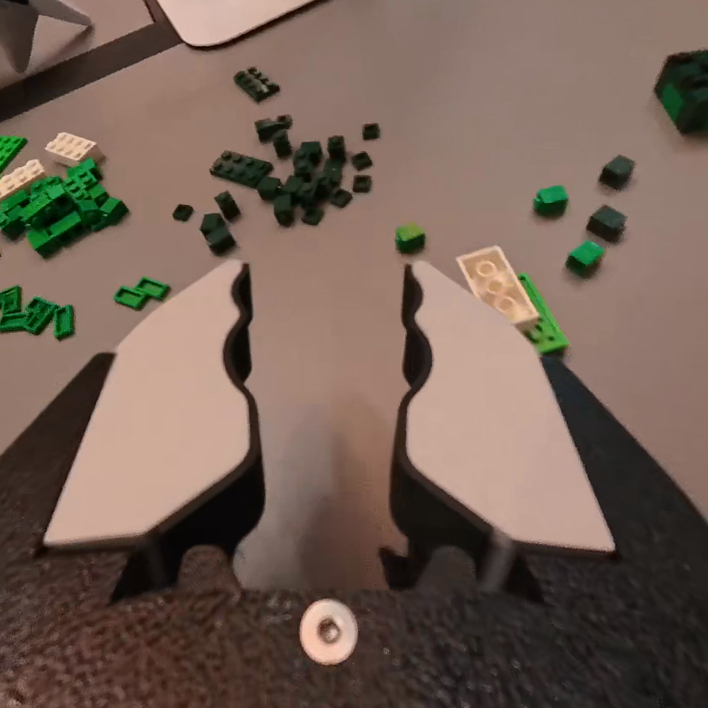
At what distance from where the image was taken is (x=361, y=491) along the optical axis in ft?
0.531

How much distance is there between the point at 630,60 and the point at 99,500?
28.8 centimetres

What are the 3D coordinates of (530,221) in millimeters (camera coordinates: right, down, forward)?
(73, -57, 197)

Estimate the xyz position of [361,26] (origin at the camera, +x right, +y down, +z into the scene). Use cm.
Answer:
(0.5, -20.9, 28.0)

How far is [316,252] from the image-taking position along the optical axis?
0.680 feet

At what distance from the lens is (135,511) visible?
0.217 feet

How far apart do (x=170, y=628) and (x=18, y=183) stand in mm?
290

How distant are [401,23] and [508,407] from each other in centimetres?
28.6

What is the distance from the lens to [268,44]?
288 mm

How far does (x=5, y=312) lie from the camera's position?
0.217 meters

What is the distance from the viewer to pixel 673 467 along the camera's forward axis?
0.152 metres

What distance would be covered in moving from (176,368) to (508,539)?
0.061m

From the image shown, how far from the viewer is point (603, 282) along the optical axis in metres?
0.180

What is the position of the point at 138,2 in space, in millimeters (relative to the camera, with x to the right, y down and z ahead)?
(-176, -290, 348)

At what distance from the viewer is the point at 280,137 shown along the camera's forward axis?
228mm

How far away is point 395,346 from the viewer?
0.598ft
